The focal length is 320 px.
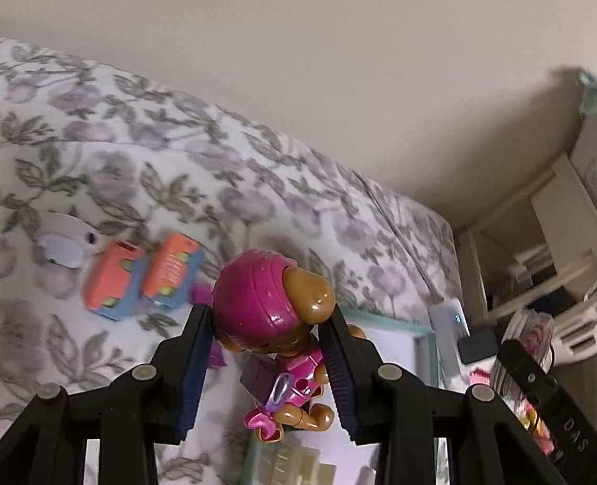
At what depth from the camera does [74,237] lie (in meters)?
0.213

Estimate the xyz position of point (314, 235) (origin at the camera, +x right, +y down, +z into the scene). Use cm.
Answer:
(2.0, -0.8, 39.9)

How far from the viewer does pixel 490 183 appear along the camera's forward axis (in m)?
0.542

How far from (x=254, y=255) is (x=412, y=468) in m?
0.082

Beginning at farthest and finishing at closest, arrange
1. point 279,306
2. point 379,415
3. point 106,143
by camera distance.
point 106,143 → point 279,306 → point 379,415

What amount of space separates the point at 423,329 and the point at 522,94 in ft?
1.297

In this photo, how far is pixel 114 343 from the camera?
0.230m

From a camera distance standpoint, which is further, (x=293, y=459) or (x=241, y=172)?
(x=241, y=172)

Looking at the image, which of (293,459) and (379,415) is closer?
(379,415)

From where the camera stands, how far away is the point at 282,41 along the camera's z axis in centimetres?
36.6

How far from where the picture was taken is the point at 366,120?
18.08 inches

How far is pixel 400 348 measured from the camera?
38.1 centimetres

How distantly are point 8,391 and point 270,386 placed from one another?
0.765 ft

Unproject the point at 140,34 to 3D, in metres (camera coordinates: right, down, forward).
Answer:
(-0.213, -0.293, 0.344)

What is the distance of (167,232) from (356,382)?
0.893 feet

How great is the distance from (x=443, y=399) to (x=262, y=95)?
17.59 inches

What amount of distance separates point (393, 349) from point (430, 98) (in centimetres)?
35.6

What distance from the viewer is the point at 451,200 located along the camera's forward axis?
0.582 metres

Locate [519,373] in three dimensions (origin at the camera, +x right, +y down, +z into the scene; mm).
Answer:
(142, 82, 156)

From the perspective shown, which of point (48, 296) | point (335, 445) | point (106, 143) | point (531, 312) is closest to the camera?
point (531, 312)

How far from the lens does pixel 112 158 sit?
0.303 m

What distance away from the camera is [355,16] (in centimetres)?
33.4

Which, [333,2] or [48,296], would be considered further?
[333,2]
